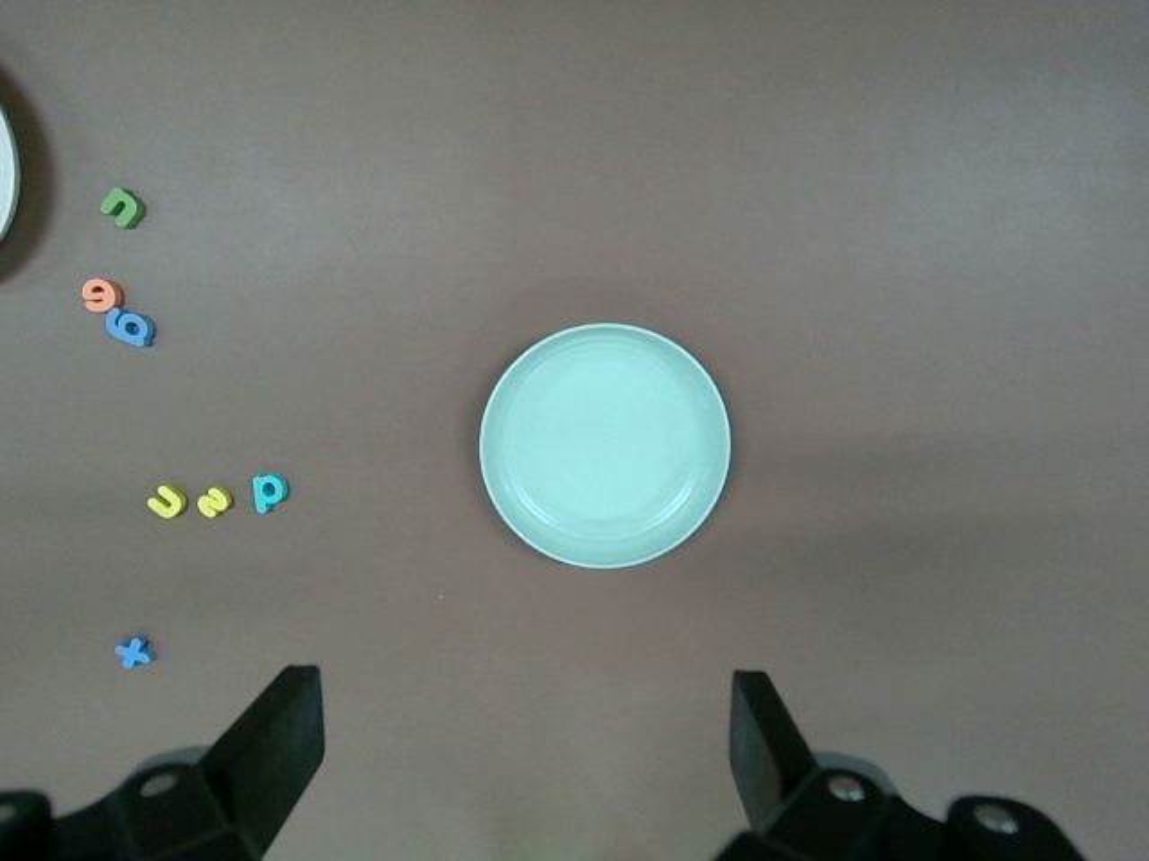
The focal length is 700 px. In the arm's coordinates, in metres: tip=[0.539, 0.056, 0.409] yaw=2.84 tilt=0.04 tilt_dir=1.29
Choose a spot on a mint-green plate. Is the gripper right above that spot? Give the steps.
Mint-green plate: at (604, 438)
Where the gripper would land: (560, 427)
Offset right in the picture: about 0.035 m
Offset up in the picture: about -0.009 m
Picture right, in the arm's axes = (cos(yaw), sin(yaw)) = (cos(2.84), sin(2.84)) = (-0.955, 0.297)
Picture up, in the arm's axes = (-sin(yaw), cos(yaw)) = (-0.297, -0.955)
Move = offset right * picture right + offset up * picture up = 0.035 * (-0.955, 0.297) + (-0.009) * (-0.297, -0.955) = (-0.031, 0.019) m
Goal = tip + move = (0.539, 0.056) + (-0.031, 0.019) = (0.508, 0.075) m
Distance to move = sqrt((-0.031)^2 + 0.019^2) = 0.036 m
Lined up (within 0.02 m)? 0.036 >= 0.02, so no
